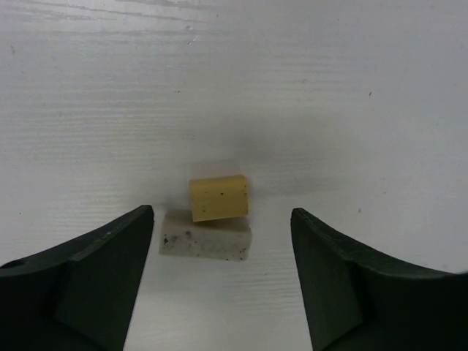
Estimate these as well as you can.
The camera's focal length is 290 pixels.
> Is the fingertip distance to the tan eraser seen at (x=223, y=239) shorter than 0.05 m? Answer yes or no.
Yes.
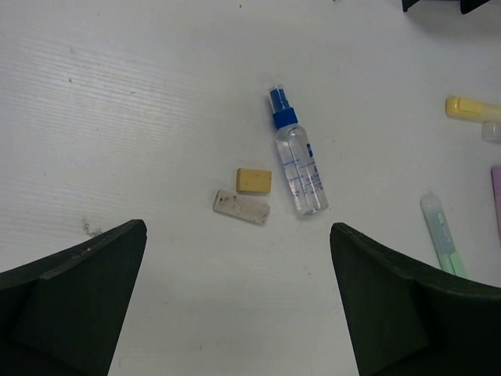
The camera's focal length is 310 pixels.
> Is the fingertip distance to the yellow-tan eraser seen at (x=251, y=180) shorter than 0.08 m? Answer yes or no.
No.
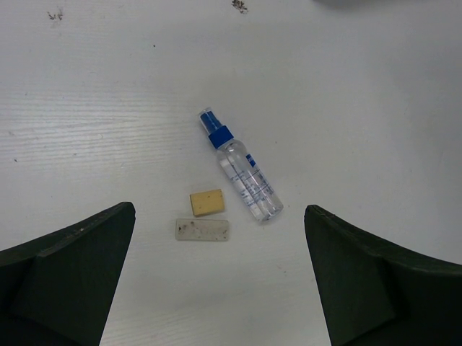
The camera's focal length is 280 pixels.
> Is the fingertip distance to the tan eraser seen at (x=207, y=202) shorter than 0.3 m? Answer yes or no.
Yes.
